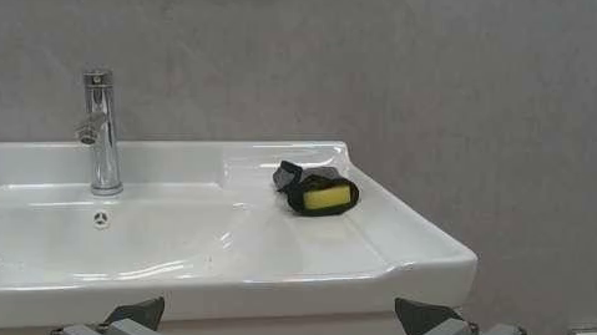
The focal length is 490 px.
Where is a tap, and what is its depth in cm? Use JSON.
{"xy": [95, 130], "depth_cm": 65.2}
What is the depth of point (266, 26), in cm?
80.3
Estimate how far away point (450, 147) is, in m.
0.90
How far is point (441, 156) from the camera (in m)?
0.90
